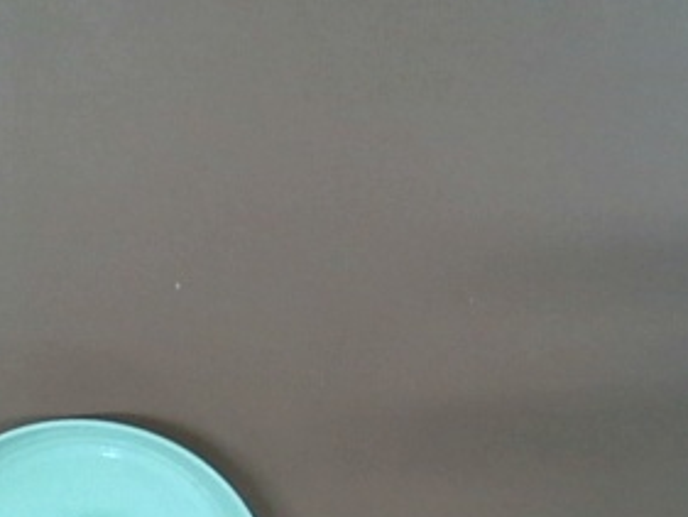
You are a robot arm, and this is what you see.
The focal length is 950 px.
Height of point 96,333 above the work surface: 0 in
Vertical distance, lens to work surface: 18 in
